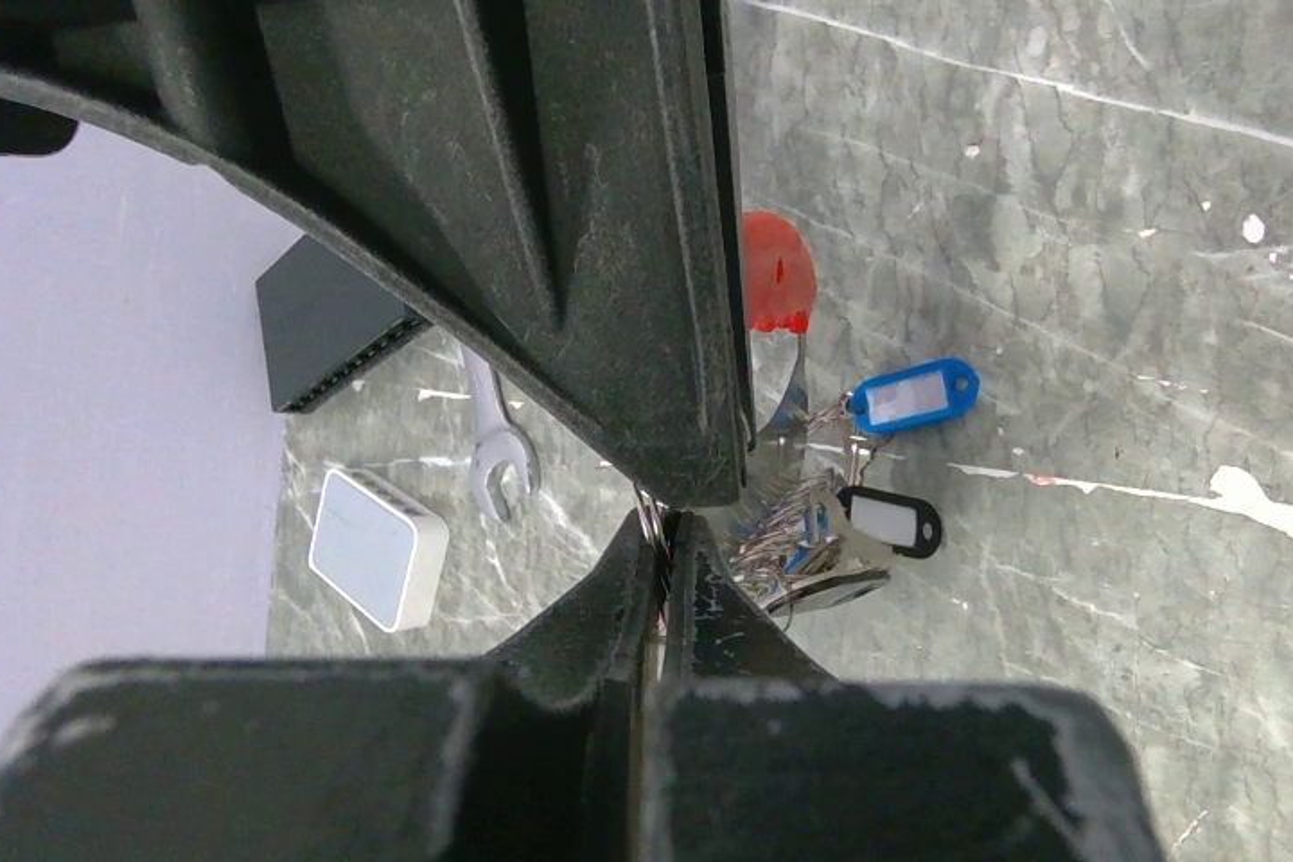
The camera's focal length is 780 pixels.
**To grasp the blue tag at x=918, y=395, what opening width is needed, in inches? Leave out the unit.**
0.8

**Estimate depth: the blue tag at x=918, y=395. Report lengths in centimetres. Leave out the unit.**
28.4

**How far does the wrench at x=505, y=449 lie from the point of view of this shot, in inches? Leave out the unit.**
16.3

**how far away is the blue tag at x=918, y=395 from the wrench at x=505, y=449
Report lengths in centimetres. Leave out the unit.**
22.8

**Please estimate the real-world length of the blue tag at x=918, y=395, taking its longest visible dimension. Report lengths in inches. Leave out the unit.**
1.9

